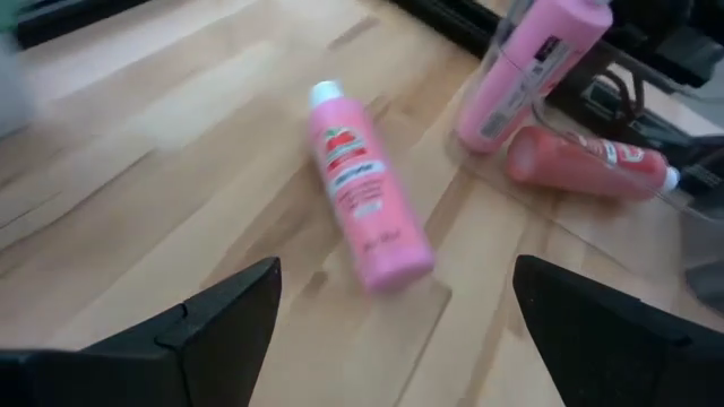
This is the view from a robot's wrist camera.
**How far am I from the red bottle at (x=588, y=164), measured at the fingertips, in metres?**
Around 0.272 metres, I'd say.

**How far away along the pointing direction is the pink squeeze bottle at (x=362, y=193) from the gripper fingertips, in metres?**
Approx. 0.121 metres.

**is the pink squeeze bottle at (x=362, y=193) more right than the gripper fingers**
no

